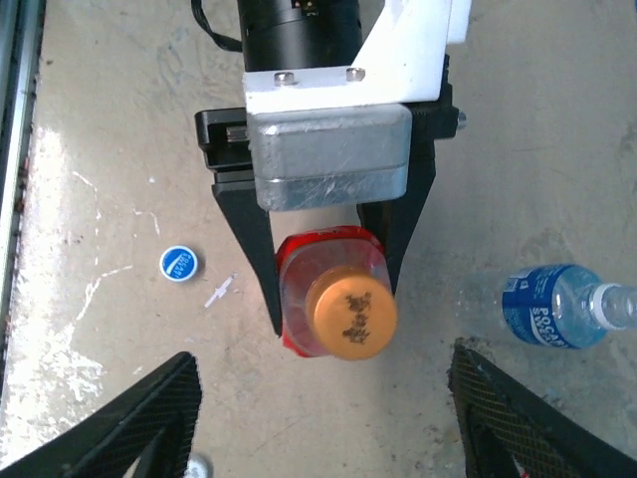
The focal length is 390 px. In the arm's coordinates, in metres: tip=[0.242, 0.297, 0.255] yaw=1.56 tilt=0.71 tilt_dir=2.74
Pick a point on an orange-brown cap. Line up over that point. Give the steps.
Orange-brown cap: at (350, 306)
Where the gripper would land: (235, 322)
Gap right in the picture ≈ 0.018 m
Gap up in the picture ≈ 0.015 m
Picture right, in the arm's axes = (cos(yaw), sin(yaw)) = (cos(1.56), sin(1.56)) = (0.011, 1.000)
Picture up, in the arm's axes = (-sin(yaw), cos(yaw)) = (-1.000, 0.011)
Move = gap right × picture right + gap up × picture up = 0.018 × (0.011, 1.000) + 0.015 × (-1.000, 0.011) = (-0.015, 0.018) m
Goal = tip + move = (0.242, 0.297) + (-0.015, 0.018) = (0.227, 0.315) m
Length of the move = √((-0.015)² + 0.018²) = 0.023 m
Already lined up (within 0.02 m)? 0.023 ≥ 0.02, so no
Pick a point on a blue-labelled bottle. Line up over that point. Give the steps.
Blue-labelled bottle: at (560, 306)
Where the gripper would land: (235, 322)
Gap right in the picture ≈ 0.218 m
Gap up in the picture ≈ 0.011 m
Picture right, in the arm's axes = (cos(yaw), sin(yaw)) = (cos(1.56), sin(1.56)) = (0.011, 1.000)
Picture up, in the arm's axes = (-sin(yaw), cos(yaw)) = (-1.000, 0.011)
Move = gap right × picture right + gap up × picture up = 0.218 × (0.011, 1.000) + 0.011 × (-1.000, 0.011) = (-0.009, 0.218) m
Goal = tip + move = (0.242, 0.297) + (-0.009, 0.218) = (0.233, 0.515) m
Length of the move = √((-0.009)² + 0.218²) = 0.218 m
Already lined up (within 0.02 m)? 0.218 ≥ 0.02, so no
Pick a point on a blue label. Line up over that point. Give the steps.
Blue label: at (528, 296)
Where the gripper would land: (235, 322)
Gap right in the picture ≈ 0.210 m
Gap up in the picture ≈ 0.018 m
Picture right, in the arm's axes = (cos(yaw), sin(yaw)) = (cos(1.56), sin(1.56)) = (0.011, 1.000)
Picture up, in the arm's axes = (-sin(yaw), cos(yaw)) = (-1.000, 0.011)
Move = gap right × picture right + gap up × picture up = 0.210 × (0.011, 1.000) + 0.018 × (-1.000, 0.011) = (-0.016, 0.210) m
Goal = tip + move = (0.242, 0.297) + (-0.016, 0.210) = (0.226, 0.507) m
Length of the move = √((-0.016)² + 0.210²) = 0.211 m
Already lined up (within 0.02 m)? 0.211 ≥ 0.02, so no
